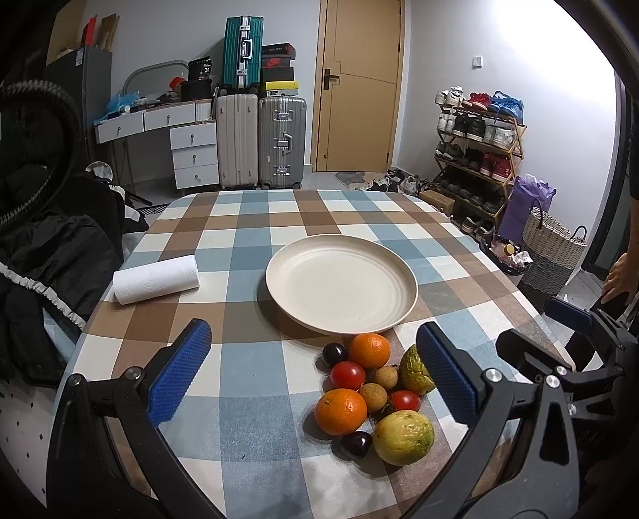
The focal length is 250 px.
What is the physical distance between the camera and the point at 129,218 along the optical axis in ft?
2.763

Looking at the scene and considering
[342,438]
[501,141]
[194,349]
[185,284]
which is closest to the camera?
[194,349]

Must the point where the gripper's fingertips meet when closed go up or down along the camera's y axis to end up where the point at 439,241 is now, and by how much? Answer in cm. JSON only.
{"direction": "up", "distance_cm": 5.8}

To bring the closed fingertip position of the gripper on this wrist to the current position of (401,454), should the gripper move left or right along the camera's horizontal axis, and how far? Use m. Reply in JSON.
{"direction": "right", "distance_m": 0.071}

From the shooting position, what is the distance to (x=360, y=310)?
0.335 meters

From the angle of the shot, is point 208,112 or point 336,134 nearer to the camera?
point 208,112

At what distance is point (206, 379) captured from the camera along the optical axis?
9.09 inches

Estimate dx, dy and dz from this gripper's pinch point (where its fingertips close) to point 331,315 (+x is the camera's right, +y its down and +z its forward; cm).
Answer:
(2.5, 5.2, 19.4)

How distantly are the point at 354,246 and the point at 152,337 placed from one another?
0.370 metres

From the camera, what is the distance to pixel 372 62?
2.166 m

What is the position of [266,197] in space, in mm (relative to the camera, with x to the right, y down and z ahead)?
(-135, -157, 696)

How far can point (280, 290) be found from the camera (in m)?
0.358

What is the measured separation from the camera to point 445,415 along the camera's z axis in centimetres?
19.6

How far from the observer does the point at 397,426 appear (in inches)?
6.15

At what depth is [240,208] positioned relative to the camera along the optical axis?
2.030ft

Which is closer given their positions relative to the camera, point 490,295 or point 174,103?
point 490,295

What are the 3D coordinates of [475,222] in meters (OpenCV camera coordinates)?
(1.326, -0.236, 1.682)

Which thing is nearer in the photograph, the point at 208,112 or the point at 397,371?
the point at 397,371

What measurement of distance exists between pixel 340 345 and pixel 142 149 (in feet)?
9.289

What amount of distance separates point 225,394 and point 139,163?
283.9 cm

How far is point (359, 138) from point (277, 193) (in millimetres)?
2382

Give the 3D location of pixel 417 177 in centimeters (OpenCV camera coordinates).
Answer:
(119.5, -84.4, 254.2)

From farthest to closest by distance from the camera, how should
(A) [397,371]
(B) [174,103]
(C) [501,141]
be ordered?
1. (B) [174,103]
2. (C) [501,141]
3. (A) [397,371]

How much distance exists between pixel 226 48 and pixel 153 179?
5.229ft

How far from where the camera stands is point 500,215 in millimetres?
1455

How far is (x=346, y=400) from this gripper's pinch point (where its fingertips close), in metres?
0.113

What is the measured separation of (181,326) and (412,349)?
29.0 centimetres
